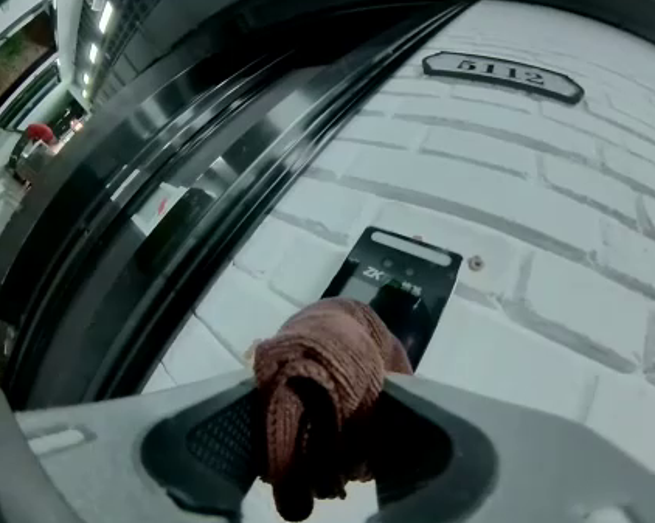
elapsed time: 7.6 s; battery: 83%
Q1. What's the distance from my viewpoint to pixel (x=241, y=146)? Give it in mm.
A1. Around 254 millimeters.

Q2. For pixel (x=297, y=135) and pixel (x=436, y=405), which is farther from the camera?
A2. I'd go with pixel (x=297, y=135).

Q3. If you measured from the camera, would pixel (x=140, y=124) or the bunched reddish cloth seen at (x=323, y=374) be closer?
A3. It looks like the bunched reddish cloth seen at (x=323, y=374) is nearer.

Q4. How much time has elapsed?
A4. 7.6 s

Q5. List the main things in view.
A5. Reddish-brown cloth, gripper, black wall device, number plate, dark door frame, brick wall

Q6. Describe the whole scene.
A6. A gripper holds a bunched reddish-brown cloth in front of a black device mounted on a white brick wall. A number plate is fixed higher on the wall, and a dark, shiny frame with glass runs along the left. Beyond it, a row of bright ceiling lights is visible in the background.

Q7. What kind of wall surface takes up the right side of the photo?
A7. White-painted brick

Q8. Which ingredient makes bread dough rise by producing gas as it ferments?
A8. Yeast

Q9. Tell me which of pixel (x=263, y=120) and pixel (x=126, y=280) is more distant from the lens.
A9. Pixel (x=263, y=120) sits farther back.

